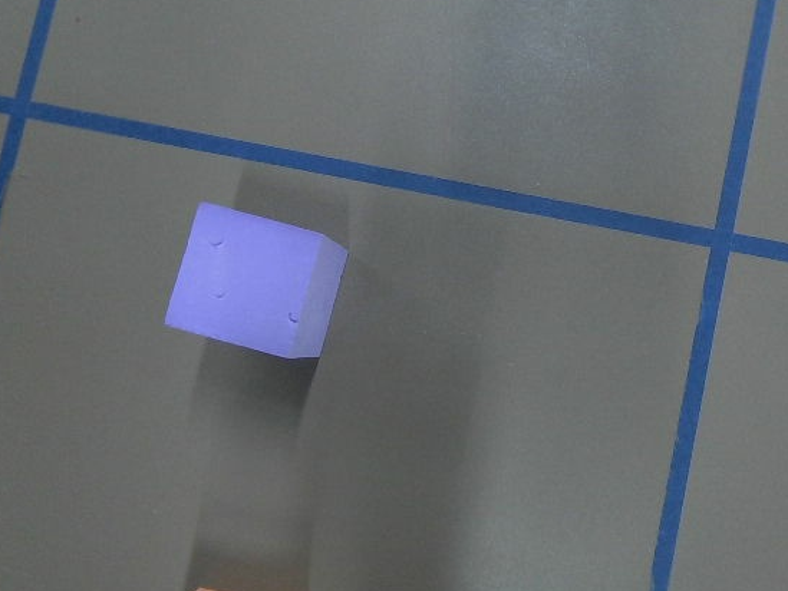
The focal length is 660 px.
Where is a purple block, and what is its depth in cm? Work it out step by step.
Pixel: (256, 286)
Edge pixels: (182, 262), (333, 303)
Span in pixels = √((333 − 182)² + (303 − 262)²) = 156 px
Physical span ≈ 7.8 cm
Depth = focal length × physical span / span in pixels = 660 × 7.8 / 156 = 33.0 cm
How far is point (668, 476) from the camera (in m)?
0.352
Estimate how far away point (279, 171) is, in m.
0.374
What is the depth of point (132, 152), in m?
0.378
